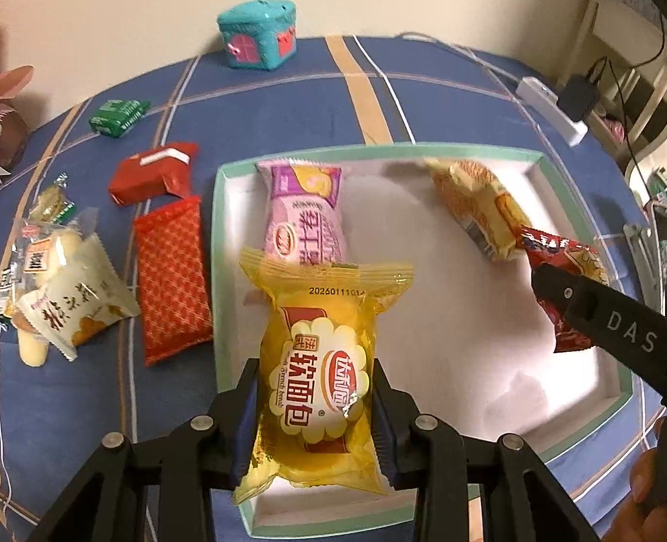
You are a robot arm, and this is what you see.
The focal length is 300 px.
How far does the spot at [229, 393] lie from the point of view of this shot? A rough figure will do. 0.09 m
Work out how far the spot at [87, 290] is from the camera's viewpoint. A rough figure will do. 0.15 m
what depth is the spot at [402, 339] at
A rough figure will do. 0.18 m
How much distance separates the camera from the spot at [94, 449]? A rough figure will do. 0.13 m
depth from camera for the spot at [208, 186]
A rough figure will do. 0.23 m
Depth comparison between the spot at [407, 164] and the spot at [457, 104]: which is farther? The spot at [457, 104]
